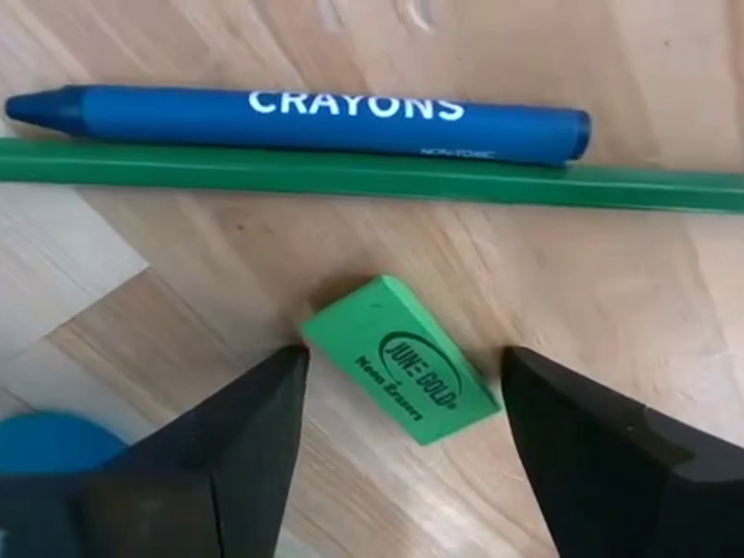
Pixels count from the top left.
[request] Tell me the distance between the camera and the small green block eraser. Give it in centimeters.
[reply] 10
